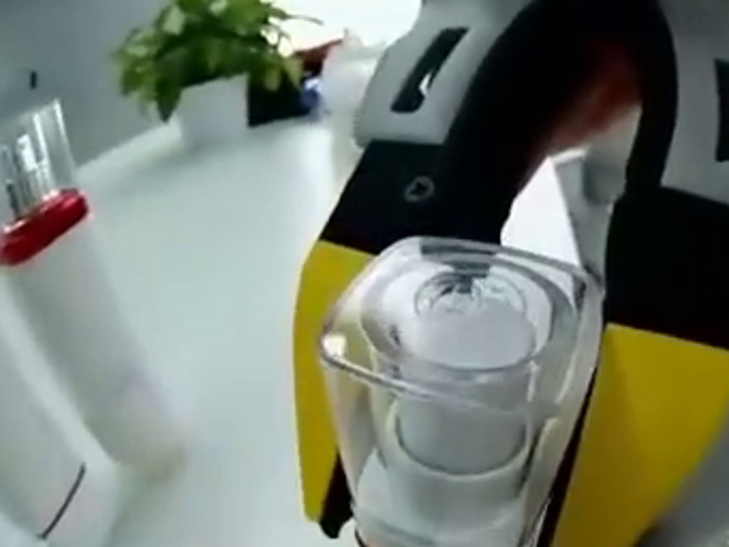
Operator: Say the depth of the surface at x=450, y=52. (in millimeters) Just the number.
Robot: 88
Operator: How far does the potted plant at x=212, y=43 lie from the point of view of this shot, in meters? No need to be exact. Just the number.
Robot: 0.69
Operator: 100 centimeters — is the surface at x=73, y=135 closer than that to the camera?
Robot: no
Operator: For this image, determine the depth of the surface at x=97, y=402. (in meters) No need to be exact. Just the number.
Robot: 0.16
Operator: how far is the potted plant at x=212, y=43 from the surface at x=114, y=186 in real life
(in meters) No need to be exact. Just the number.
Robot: 0.30
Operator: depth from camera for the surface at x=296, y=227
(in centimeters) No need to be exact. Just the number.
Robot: 41
